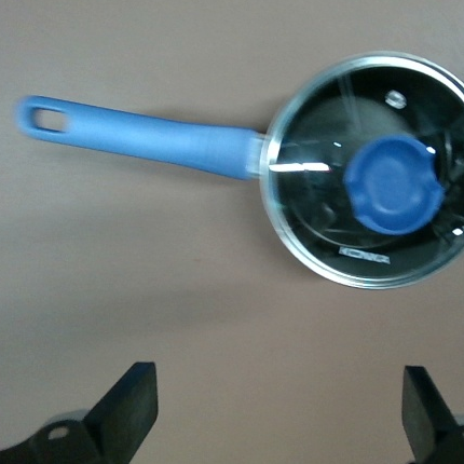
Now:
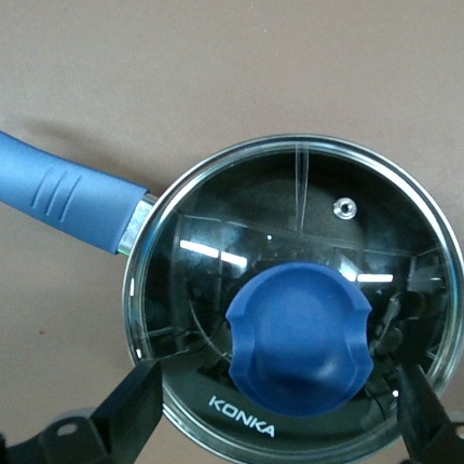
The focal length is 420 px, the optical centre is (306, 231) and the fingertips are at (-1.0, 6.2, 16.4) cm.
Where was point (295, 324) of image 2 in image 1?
[388, 177]
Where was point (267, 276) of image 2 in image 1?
[363, 153]
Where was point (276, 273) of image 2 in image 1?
[368, 151]
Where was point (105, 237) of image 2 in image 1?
[240, 169]
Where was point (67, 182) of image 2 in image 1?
[210, 138]
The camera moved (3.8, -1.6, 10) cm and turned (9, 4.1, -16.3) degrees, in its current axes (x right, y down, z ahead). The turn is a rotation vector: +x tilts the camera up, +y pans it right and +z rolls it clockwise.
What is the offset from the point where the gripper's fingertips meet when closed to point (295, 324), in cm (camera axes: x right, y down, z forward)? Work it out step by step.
In image 1: (388, 177)
Lens distortion: small
Without the rotation = (388, 177) rotated by (-9, -4.1, 16.3) degrees = (360, 263)
Parallax in x = 360 - 295 = 65 px
Pixels from centre = 360 - 306 = 54 px
Depth = (focal length * move right - pixels from centre * move ahead) / parallax = (420 * 3.8 - 54 * 10) / 65 = (1596 - 540) / 65 = 1056 / 65 = 16.2 cm
Right of the camera = (x - centre x) * depth / focal length = (295 - 306) * 16.2 / 420 = -0.4 cm
Down from the camera = (y - centre y) * depth / focal length = (324 - 231) * 16.2 / 420 = 3.6 cm
From the fingertips = (right, down, depth) - fingertips = (-0.4, 3.6, 16.2) - (-1.0, 6.2, 16.4) = (0.6, -2.6, -0.2) cm
Between the fingers? no
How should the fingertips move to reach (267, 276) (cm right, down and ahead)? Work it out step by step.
In image 1: (363, 153)
Lens distortion: small
Without the rotation = (363, 153) rotated by (-9, -4.1, 16.3) degrees = (342, 234)
Parallax in x = 342 - 267 = 75 px
Pixels from centre = 342 - 306 = 36 px
Depth = (focal length * move right - pixels from centre * move ahead) / parallax = (420 * 3.8 - 36 * 10) / 75 = (1596 - 360) / 75 = 1236 / 75 = 16.5 cm
Right of the camera = (x - centre x) * depth / focal length = (267 - 306) * 16.5 / 420 = -1.5 cm
Down from the camera = (y - centre y) * depth / focal length = (276 - 231) * 16.5 / 420 = 1.8 cm
From the fingertips = (right, down, depth) - fingertips = (-1.5, 1.8, 16.5) - (-1.0, 6.2, 16.4) = (-0.5, -4.4, 0.1) cm
Between the fingers? no
